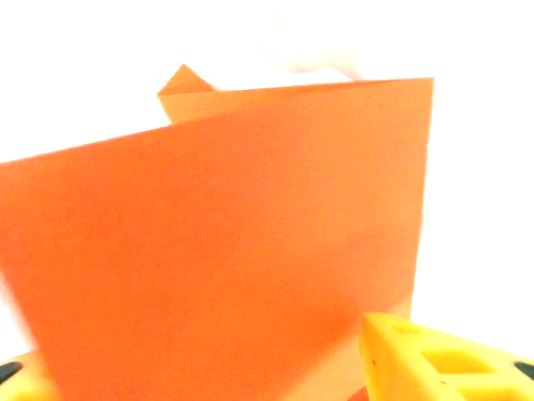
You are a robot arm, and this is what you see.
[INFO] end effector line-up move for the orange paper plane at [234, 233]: Left by 0.007 meters; up by 0.039 meters.
